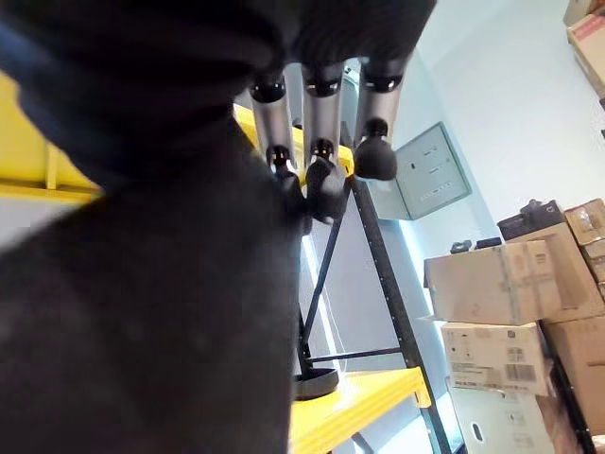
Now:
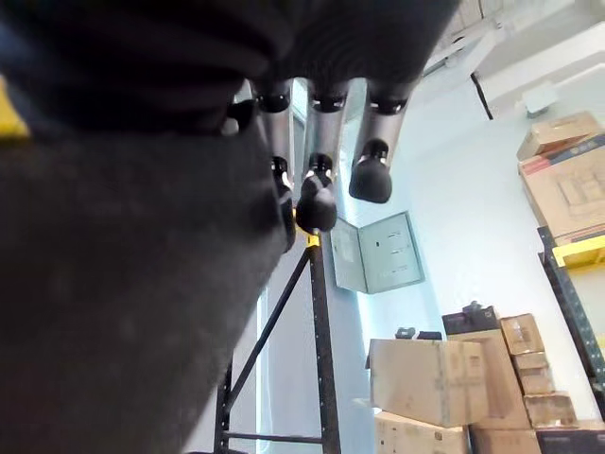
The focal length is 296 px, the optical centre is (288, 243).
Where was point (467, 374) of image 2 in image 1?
[534, 272]
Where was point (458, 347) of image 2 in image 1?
[521, 248]
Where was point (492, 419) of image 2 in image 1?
[565, 311]
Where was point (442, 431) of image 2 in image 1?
[515, 329]
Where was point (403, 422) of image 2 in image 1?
[472, 327]
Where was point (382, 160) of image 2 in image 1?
moved
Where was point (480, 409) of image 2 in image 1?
[552, 302]
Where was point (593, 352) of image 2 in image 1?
out of view
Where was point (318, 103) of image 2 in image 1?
on the gripper
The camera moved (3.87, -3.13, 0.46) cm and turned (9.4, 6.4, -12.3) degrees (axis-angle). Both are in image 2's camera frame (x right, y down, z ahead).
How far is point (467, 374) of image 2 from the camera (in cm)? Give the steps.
Same point in image 1: (534, 272)
Lens distortion: small
With the camera's turn undone = (534, 272) rotated by (-9.4, -6.4, 12.3) degrees = (476, 365)
Shift in x = 476 - 467 = 9 px, too small to triangulate
Depth by eye ≈ 115.1 cm
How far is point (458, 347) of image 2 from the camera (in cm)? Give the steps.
Same point in image 1: (521, 248)
Lens distortion: small
With the camera's turn undone = (521, 248) rotated by (-9.4, -6.4, 12.3) degrees = (466, 339)
Shift in x = 466 - 458 = 8 px, too small to triangulate
Depth by eye ≈ 117.0 cm
